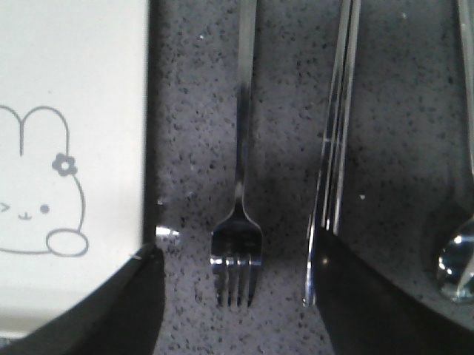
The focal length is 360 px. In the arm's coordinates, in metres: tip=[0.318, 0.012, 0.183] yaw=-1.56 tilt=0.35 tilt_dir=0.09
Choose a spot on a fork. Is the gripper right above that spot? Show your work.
Fork: pixel (235, 248)
Spot straight below the gripper: (246, 233)
Gap right in the picture: about -0.005 m
Gap up in the picture: about -0.006 m
Picture right, in the arm's axes = (cos(yaw), sin(yaw)) = (cos(-1.56), sin(-1.56)) = (0.011, -1.000)
Picture up, in the arm's axes = (-sin(yaw), cos(yaw)) = (1.000, 0.011)
Move = gap right * picture right + gap up * picture up = -0.005 * (0.011, -1.000) + (-0.006) * (1.000, 0.011) = (-0.006, 0.005) m
Target = tip + move = (0.318, 0.012) + (-0.006, 0.005) = (0.312, 0.017) m
Distance to move = sqrt((-0.006)^2 + 0.005^2) = 0.008 m
Lined up (within 0.02 m)? 0.008 < 0.02, so yes
